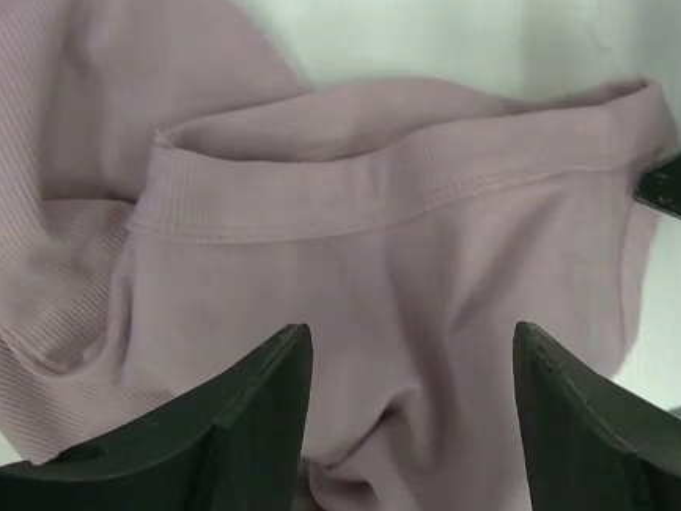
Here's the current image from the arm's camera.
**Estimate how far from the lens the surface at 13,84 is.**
7.7 in

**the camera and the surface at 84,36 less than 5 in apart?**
no

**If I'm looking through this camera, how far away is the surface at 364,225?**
8.2 in

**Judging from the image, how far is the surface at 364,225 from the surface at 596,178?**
3.4 in

